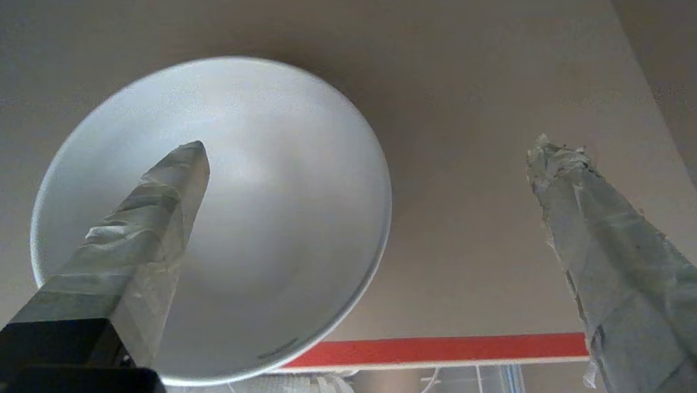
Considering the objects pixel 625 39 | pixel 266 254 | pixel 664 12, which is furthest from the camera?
pixel 625 39

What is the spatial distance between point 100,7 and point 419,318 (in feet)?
0.866

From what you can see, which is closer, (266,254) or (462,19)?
(266,254)

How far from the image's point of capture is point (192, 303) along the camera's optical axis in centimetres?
18.7

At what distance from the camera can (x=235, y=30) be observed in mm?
266

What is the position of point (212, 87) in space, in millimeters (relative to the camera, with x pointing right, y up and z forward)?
(-59, 47, 187)

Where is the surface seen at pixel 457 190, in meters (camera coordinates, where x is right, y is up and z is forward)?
(0.054, 0.003, 0.223)

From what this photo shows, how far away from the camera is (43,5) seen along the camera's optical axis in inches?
10.53

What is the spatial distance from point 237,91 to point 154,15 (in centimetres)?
12.5

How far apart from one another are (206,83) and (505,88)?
16.5 centimetres

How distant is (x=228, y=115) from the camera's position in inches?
7.77

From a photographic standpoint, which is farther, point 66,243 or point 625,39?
point 625,39

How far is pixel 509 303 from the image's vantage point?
199mm

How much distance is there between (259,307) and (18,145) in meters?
0.159

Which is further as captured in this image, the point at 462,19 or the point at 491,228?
the point at 462,19

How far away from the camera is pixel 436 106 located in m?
0.246

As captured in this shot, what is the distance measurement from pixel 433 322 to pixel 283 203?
85mm

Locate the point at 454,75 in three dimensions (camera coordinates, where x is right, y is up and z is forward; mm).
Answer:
(61, 70, 256)

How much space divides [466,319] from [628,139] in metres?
0.135

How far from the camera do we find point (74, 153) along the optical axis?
16.0 cm

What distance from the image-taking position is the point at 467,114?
244 millimetres

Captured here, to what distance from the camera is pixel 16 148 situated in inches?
8.80

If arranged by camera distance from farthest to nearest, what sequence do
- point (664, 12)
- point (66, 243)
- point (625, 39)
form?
point (625, 39) → point (664, 12) → point (66, 243)
